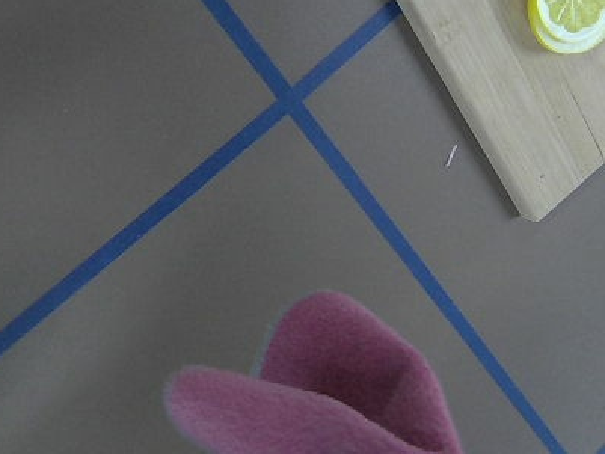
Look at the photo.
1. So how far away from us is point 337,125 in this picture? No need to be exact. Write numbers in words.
Thirty-nine centimetres.
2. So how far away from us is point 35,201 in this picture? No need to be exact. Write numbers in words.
Thirty-five centimetres.
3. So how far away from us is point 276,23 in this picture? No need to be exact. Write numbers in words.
Thirty-seven centimetres.
